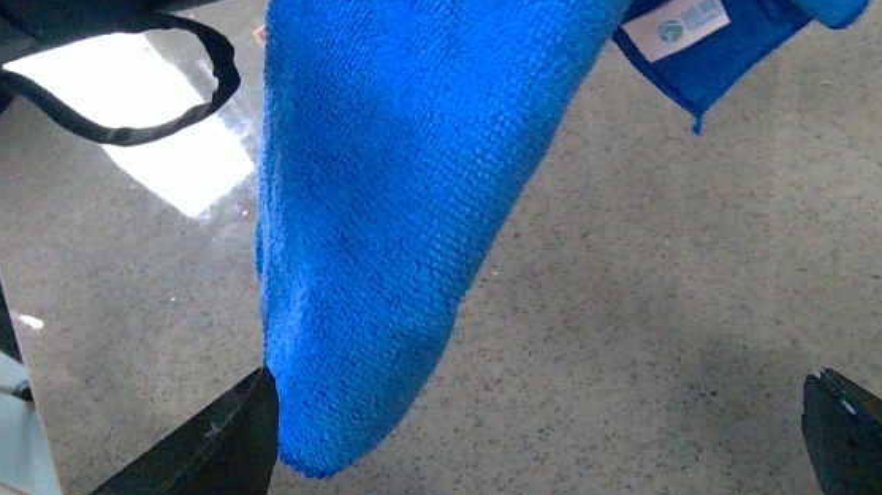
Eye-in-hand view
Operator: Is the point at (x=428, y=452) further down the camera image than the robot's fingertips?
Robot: yes
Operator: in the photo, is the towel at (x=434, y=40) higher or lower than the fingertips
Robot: higher
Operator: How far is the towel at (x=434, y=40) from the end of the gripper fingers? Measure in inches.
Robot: 3.2 inches
